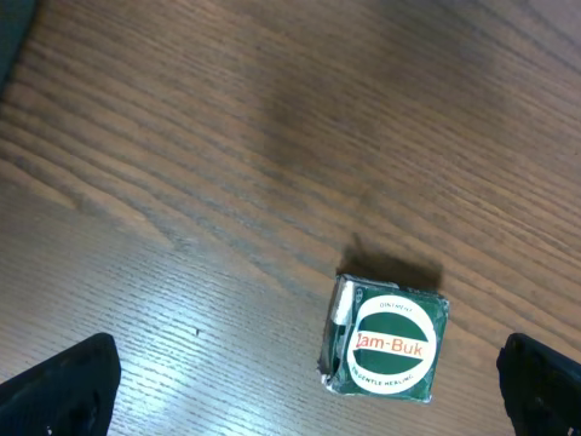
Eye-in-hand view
The Euclidean distance from the gripper fingertips to the mint-green packet is 13.3cm.
